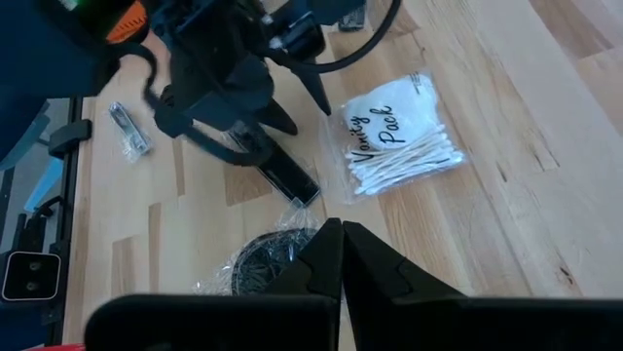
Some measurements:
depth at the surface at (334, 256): 7 cm
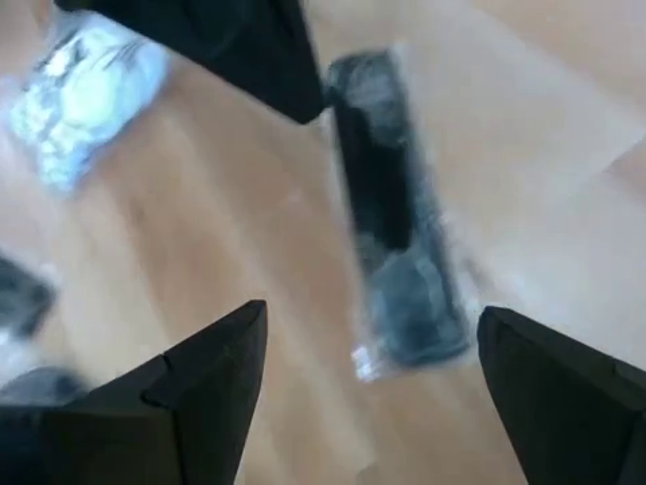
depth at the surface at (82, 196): 21 cm
